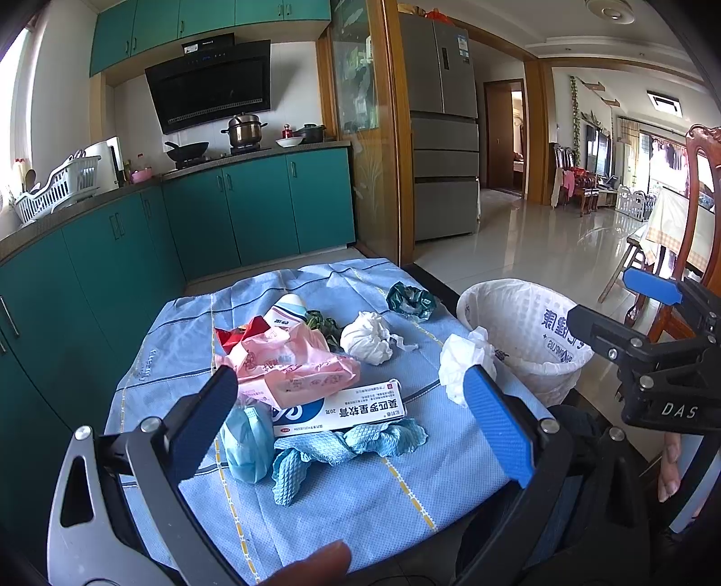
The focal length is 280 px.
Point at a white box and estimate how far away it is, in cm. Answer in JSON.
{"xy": [374, 404], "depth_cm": 26.3}
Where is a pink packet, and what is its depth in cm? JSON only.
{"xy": [284, 369], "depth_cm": 25.6}
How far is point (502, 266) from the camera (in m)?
1.661
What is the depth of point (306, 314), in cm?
40.2
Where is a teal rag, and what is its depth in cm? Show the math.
Pixel: (411, 302)
Edges: (389, 290), (432, 312)
Span in the image = sqrt((432 - 389)^2 + (312 - 290)^2) = 48 px
Actual span: about 7.5 cm
Distance from the camera = focal length * actual span / span in the image = 280 * 7.5 / 48 = 43.8 cm
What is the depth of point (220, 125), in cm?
170.5
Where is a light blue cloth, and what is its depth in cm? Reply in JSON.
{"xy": [389, 438], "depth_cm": 22.7}
